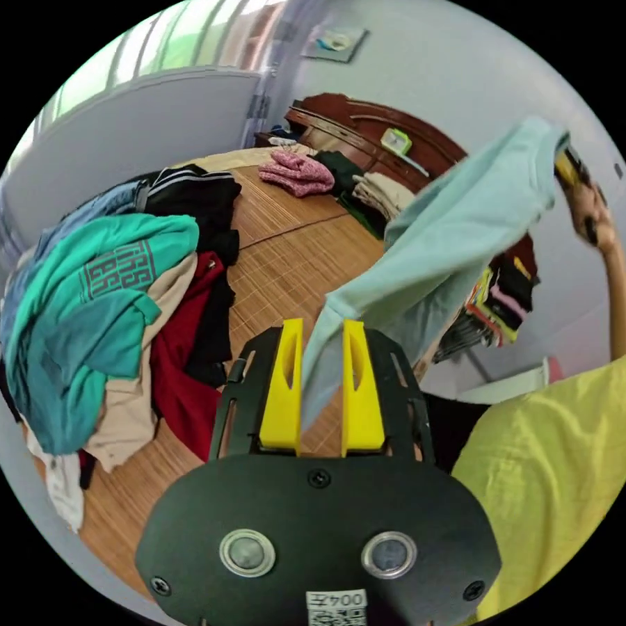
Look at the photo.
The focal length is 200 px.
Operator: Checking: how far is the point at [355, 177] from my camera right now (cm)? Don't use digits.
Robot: eighty-eight centimetres
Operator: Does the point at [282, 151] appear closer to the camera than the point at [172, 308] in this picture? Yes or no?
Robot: no
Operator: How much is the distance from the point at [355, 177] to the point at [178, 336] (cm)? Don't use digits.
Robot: one hundred six centimetres
